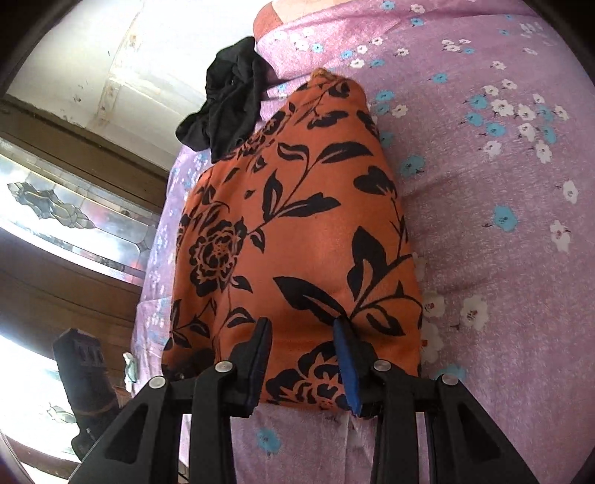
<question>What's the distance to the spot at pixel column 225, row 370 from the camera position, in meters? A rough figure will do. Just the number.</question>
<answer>0.07</answer>
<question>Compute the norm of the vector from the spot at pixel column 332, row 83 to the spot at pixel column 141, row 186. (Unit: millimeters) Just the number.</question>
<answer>1031</answer>
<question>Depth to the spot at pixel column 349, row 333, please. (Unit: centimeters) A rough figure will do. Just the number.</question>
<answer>9</answer>
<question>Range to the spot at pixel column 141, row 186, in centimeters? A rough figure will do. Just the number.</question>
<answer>82</answer>
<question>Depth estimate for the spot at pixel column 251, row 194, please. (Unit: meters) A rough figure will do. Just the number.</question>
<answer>0.16</answer>
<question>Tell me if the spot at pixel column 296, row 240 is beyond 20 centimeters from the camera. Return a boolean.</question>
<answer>False</answer>
